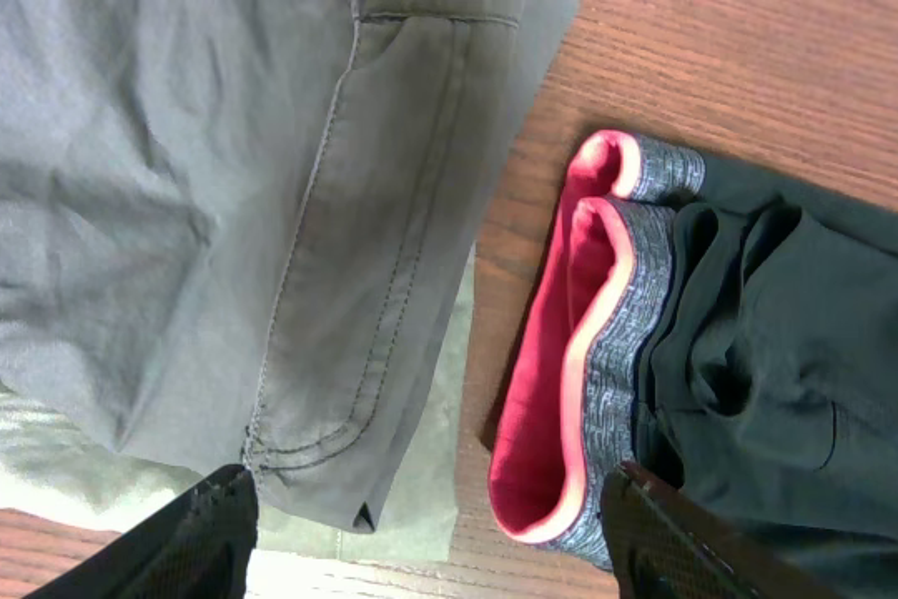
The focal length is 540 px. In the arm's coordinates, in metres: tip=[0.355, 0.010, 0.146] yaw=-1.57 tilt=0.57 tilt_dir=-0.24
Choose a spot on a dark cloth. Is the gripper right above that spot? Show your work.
Dark cloth: at (810, 430)
Spot straight below the gripper: (386, 422)
Offset right in the image ≈ 0.192 m
Offset up in the image ≈ -0.009 m
Image right, in the arm's axes = (cos(yaw), sin(yaw)) = (cos(-1.57), sin(-1.57)) = (0.001, -1.000)
Image up, in the arm's axes = (-sin(yaw), cos(yaw)) = (1.000, 0.001)
Move = offset right * image right + offset up * image up = 0.192 * (0.001, -1.000) + (-0.009) * (1.000, 0.001) = (-0.009, -0.192) m
New position = tip + move = (0.355, 0.010) + (-0.009, -0.192) = (0.346, -0.182) m
Distance to move = sqrt((-0.009)^2 + (-0.192)^2) = 0.192 m
Lined up (within 0.02 m)? 0.192 >= 0.02, so no
